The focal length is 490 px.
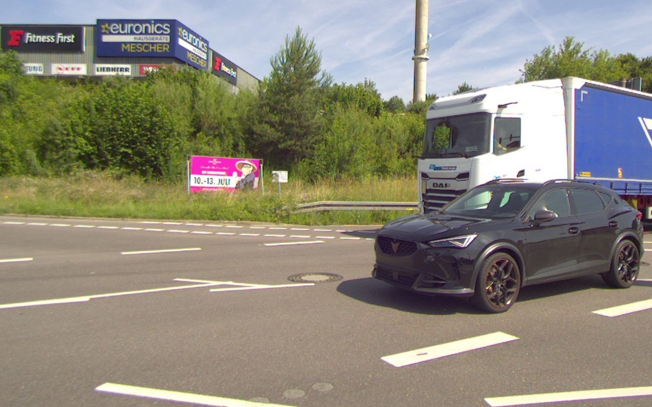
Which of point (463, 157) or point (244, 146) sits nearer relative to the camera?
point (463, 157)

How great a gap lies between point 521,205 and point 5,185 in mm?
19131

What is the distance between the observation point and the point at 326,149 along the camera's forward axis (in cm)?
2886

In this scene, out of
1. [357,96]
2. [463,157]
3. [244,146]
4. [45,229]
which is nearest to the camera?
[463,157]

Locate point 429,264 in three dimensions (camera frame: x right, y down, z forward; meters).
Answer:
(1.33, 0.74, 6.26)

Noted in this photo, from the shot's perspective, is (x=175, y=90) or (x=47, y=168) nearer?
(x=47, y=168)

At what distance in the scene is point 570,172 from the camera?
477 inches

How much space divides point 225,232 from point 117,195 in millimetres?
7460

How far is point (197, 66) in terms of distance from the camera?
3174 centimetres

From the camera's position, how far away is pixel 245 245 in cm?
1080

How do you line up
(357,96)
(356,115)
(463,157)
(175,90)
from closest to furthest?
(463,157), (175,90), (356,115), (357,96)

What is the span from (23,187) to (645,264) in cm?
2001

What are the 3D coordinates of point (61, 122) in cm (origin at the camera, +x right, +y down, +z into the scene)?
(-1148, -343, 2236)

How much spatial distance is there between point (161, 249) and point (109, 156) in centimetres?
1495

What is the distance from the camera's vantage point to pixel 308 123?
1100 inches

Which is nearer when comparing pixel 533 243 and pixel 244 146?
pixel 533 243

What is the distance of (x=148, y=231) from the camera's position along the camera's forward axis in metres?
13.1

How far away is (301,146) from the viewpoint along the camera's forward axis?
27.9m

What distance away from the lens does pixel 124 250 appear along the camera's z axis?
1008cm

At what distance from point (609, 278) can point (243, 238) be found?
25.7ft

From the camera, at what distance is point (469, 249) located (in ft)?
19.1

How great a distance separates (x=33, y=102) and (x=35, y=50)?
22.2m

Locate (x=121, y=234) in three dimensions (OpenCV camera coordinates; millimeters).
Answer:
(-4883, 702, 12317)
